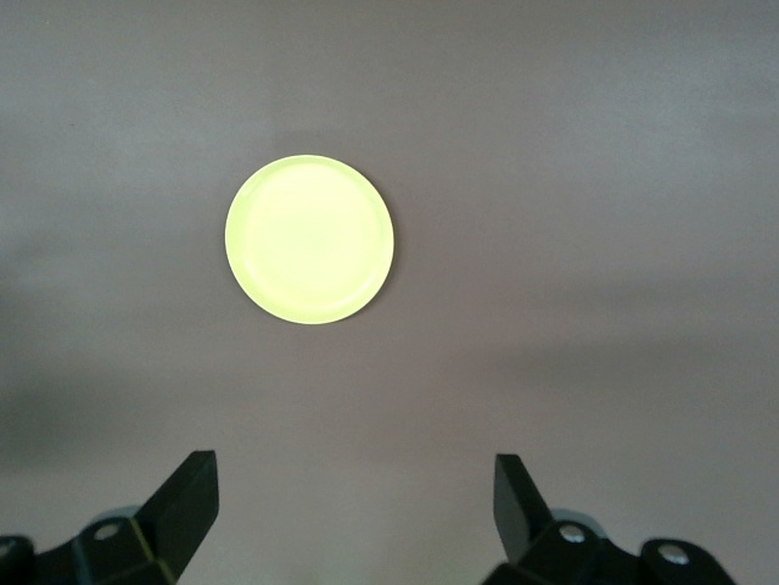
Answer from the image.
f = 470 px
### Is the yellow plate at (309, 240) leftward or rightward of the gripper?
left

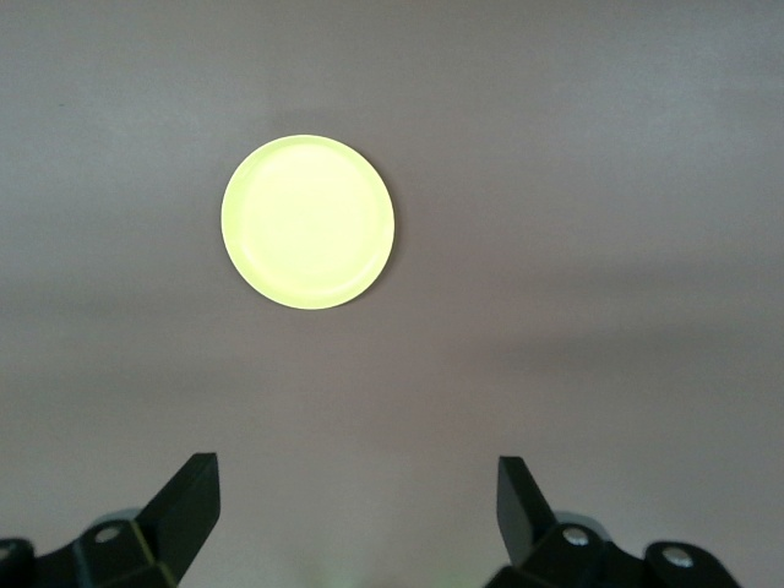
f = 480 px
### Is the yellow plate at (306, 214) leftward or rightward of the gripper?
left

